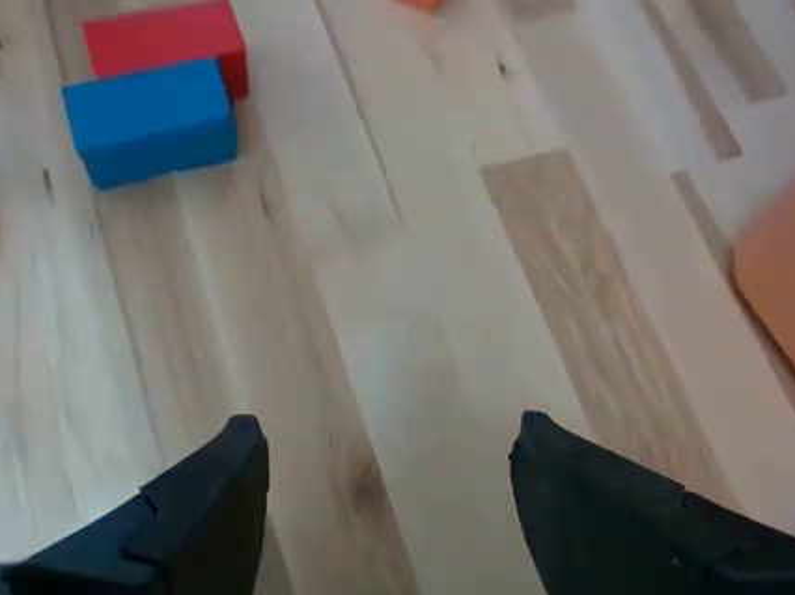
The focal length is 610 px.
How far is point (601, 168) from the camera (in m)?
0.278
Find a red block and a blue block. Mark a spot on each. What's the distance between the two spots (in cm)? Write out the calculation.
Red block: at (142, 40), depth ≈ 23.9 cm
Blue block: at (150, 118), depth ≈ 22.8 cm
Offset in the image plane ≈ 3.6 cm
Depth offset = 23.9 − 22.8 = 1.1 cm
Distance = √(offset in the image plane² + depth offset²) = √(3.6² + 1.1²) = 3.8 cm
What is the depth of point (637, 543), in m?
0.069
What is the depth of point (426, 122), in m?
0.276
